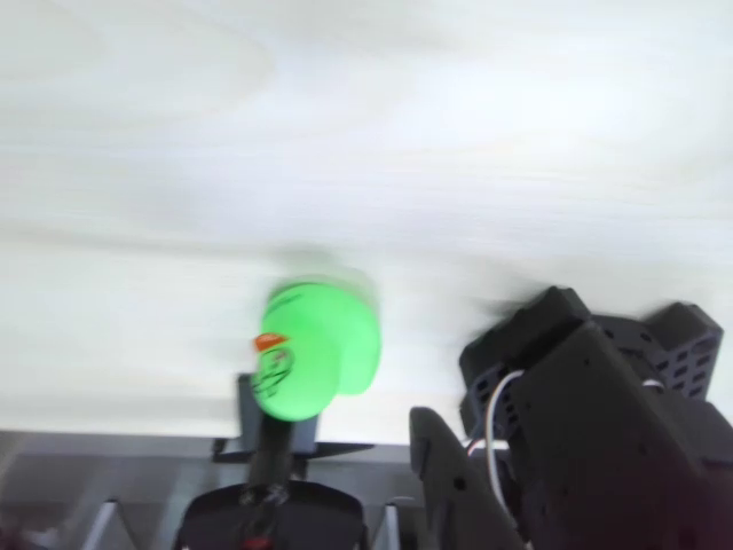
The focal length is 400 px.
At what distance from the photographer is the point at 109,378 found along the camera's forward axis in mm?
246

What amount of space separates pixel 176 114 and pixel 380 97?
0.297ft

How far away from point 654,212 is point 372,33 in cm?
16.2

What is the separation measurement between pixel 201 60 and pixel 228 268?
0.308 ft

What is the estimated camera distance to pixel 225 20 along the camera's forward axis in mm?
162

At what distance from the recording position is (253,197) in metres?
0.19

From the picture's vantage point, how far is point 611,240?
20.4 cm

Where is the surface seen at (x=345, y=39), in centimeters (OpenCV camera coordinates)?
(0.5, -10.9, 16.6)

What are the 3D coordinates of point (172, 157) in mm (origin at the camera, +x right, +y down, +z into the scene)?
(-75, -66, 185)

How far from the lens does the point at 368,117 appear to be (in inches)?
7.05

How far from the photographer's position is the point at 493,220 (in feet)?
0.66

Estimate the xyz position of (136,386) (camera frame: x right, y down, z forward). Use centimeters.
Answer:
(-12.3, 5.4, 24.9)

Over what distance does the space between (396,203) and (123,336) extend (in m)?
0.17

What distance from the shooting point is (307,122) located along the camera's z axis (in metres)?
0.18

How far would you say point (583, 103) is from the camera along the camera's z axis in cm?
17.8

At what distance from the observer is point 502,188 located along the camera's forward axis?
7.60 inches

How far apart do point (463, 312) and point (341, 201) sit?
0.302ft
